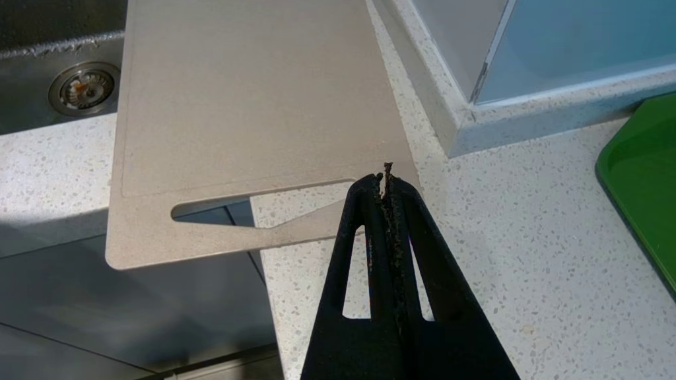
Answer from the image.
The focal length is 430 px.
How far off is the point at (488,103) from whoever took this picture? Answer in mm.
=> Along the camera's viewing axis, the point at (488,103) is 335 mm out.
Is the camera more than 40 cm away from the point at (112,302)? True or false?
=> True
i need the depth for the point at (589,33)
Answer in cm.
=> The range from the camera to the point at (589,33) is 29.4 cm.
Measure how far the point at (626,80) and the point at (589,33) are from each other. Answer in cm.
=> The actual distance between the point at (626,80) and the point at (589,33) is close to 8.7 cm.
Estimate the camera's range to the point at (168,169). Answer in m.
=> Looking through the camera, the point at (168,169) is about 0.358 m away.
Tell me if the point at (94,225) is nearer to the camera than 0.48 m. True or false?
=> True
